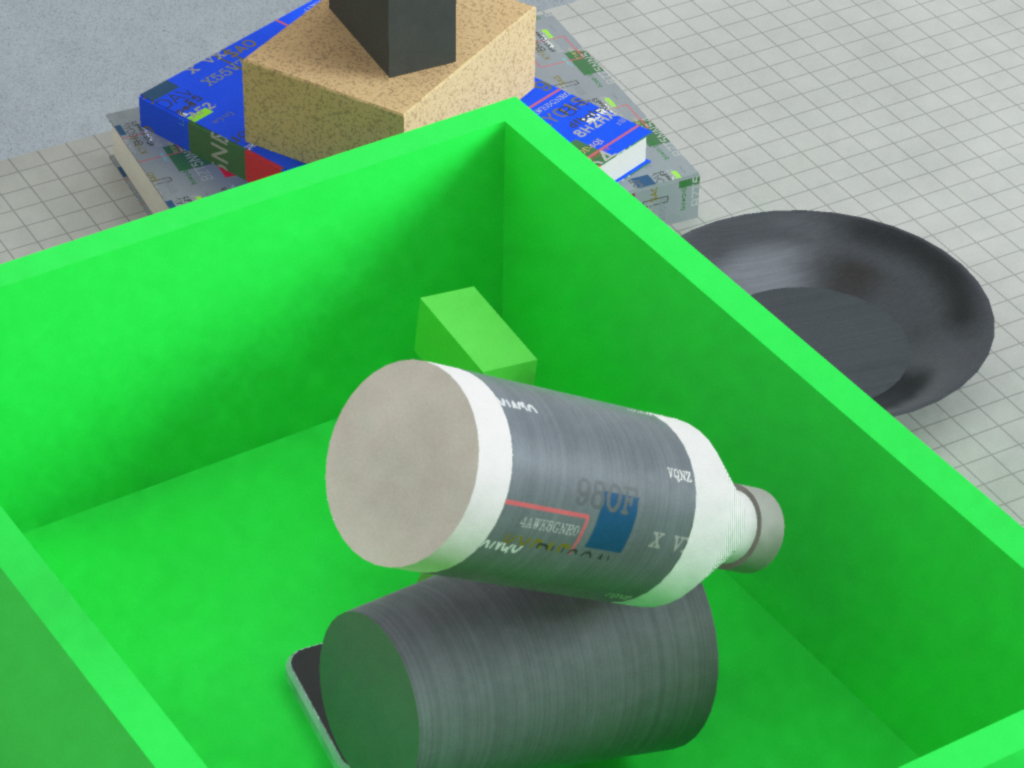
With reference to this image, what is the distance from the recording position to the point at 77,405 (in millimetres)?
1223

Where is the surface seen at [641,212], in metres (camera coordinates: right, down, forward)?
(0.049, -0.065, 1.217)

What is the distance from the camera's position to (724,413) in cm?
119.1

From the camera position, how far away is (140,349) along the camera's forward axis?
1.225 m

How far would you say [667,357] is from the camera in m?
1.215

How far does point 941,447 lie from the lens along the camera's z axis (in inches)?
51.10

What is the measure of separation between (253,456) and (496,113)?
0.168m

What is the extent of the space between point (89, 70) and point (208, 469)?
6.752 feet

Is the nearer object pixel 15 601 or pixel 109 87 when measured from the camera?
pixel 15 601

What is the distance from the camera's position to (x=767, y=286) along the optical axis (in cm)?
137.8

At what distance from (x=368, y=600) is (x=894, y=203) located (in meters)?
0.360

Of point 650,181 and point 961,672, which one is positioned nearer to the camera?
point 961,672

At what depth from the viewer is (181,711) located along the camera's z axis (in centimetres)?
116.3

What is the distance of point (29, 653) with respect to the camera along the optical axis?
104.9 cm

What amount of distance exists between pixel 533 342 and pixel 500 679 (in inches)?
10.97

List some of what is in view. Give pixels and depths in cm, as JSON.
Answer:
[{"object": "bottle", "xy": [537, 489], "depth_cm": 97.4}, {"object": "block", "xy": [471, 337], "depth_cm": 119.4}]

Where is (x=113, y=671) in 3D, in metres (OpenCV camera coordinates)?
(-0.126, 0.091, 1.007)

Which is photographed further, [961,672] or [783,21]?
[783,21]
